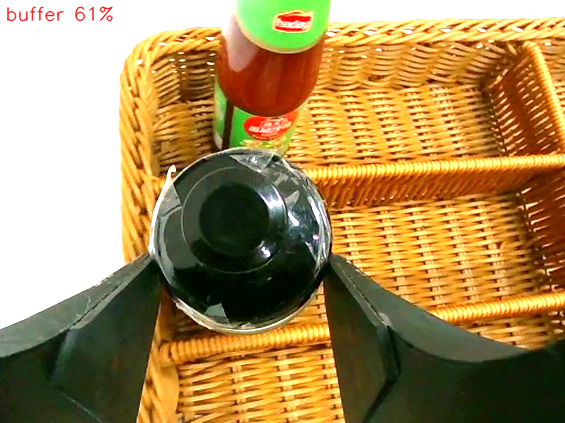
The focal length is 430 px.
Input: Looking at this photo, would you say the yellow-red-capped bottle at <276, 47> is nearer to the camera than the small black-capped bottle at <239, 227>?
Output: no
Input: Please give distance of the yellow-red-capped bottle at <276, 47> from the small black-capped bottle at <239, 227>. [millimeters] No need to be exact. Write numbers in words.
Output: ninety-three millimetres
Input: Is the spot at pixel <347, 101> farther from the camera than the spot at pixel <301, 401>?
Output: yes
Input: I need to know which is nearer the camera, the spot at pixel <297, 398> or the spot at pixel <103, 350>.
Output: the spot at pixel <103, 350>
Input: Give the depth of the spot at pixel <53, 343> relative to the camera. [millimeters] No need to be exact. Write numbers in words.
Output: seventy-one millimetres
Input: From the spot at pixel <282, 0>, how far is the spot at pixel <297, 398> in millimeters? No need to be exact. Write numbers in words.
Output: two hundred nine millimetres
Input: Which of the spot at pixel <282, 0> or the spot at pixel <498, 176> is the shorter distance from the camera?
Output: the spot at pixel <282, 0>
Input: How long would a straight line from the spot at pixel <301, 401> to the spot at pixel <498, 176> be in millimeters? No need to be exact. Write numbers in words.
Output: two hundred thirty-five millimetres
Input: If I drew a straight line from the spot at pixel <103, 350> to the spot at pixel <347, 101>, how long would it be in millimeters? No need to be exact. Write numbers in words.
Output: two hundred eighty-eight millimetres
